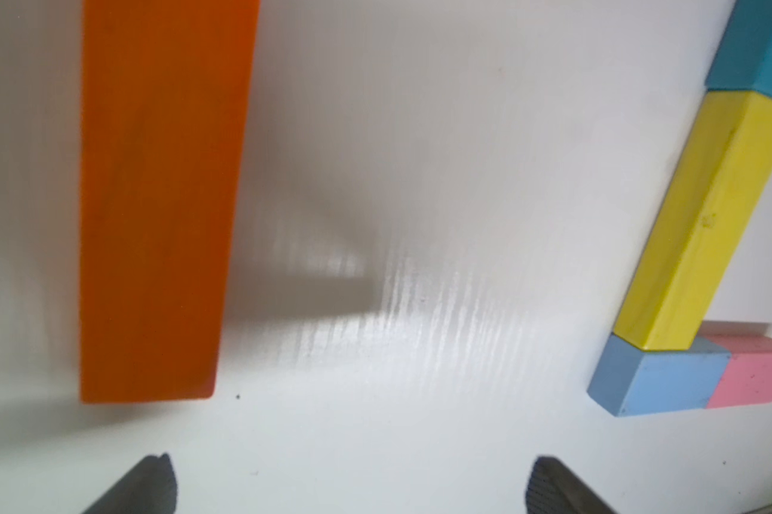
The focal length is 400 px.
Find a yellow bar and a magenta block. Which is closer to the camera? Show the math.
Yellow bar: at (741, 126), depth ≈ 13.1 cm
Magenta block: at (761, 363), depth ≈ 18.4 cm
Depths: 13.1 < 18.4
Closer: yellow bar
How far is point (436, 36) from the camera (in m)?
0.10
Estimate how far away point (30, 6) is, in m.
0.07
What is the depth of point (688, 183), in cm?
14.2
